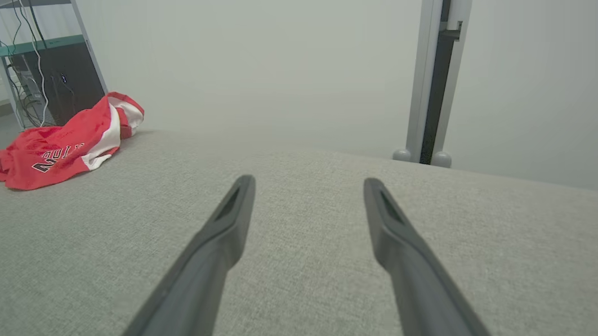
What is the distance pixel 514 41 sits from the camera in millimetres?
460

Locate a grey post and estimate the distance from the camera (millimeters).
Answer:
(423, 66), 537 millimeters

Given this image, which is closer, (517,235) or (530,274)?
(530,274)

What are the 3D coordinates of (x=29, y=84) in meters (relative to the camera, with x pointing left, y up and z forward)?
(1.651, 0.510, 1.731)

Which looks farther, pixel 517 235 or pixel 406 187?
pixel 406 187

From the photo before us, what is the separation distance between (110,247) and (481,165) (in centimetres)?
64.4

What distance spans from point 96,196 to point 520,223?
1.337 feet

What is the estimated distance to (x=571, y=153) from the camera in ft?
1.557

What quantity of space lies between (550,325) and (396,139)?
51.6cm

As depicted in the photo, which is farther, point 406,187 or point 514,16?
point 514,16

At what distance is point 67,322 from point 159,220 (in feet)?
0.323

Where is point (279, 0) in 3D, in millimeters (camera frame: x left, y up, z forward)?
(41, 353, 609)

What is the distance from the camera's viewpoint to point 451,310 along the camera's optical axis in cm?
5.7

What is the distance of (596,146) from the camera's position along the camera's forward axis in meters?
0.453

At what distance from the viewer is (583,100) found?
440 mm

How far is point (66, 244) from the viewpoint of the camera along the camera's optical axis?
0.747ft

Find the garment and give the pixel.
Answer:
(54, 150)

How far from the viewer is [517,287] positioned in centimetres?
15.2

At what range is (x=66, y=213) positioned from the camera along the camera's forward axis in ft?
0.891
